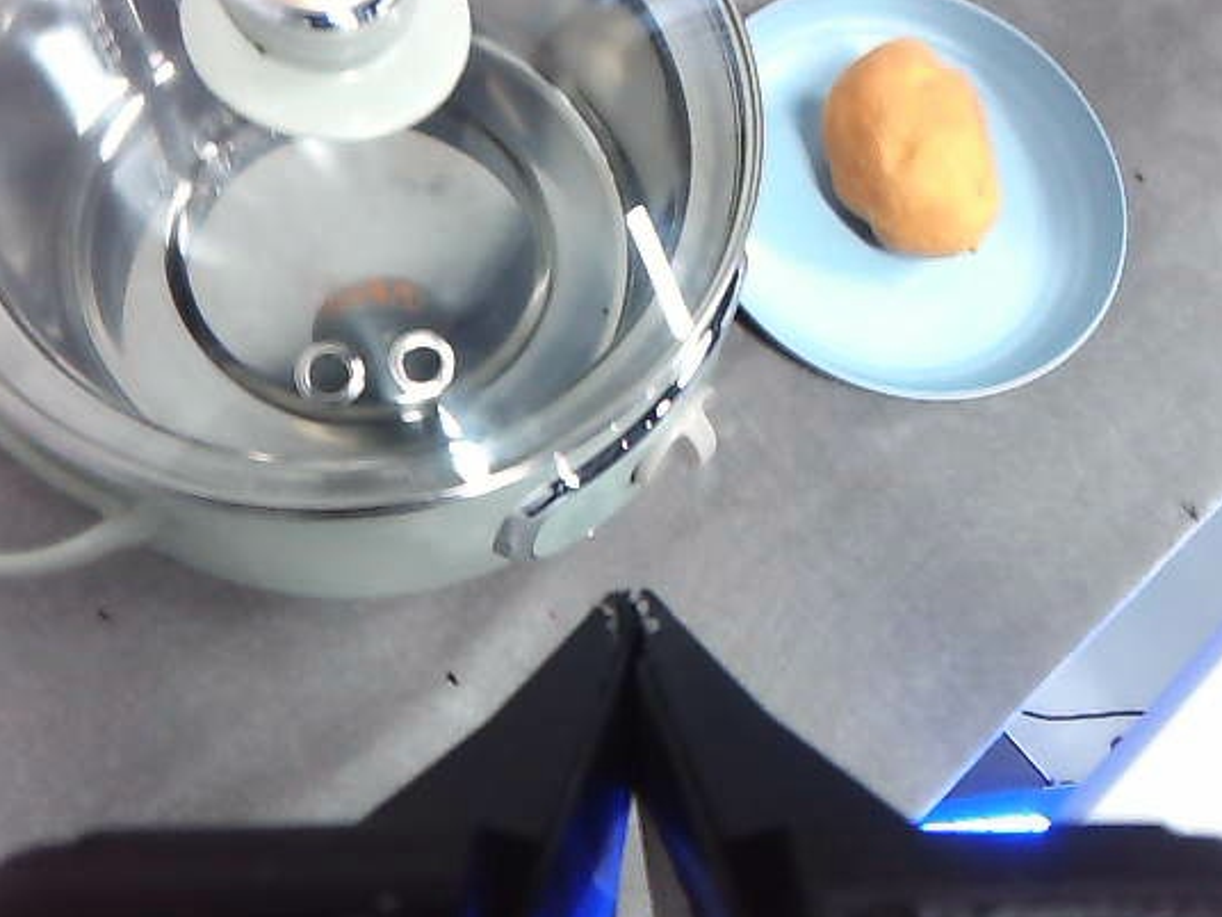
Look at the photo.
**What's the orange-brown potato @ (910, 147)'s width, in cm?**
About 6.5 cm

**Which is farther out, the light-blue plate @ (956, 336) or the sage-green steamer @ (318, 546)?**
The light-blue plate

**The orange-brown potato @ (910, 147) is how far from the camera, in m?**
About 0.419 m

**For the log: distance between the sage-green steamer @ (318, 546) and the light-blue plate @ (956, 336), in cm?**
About 29.1 cm

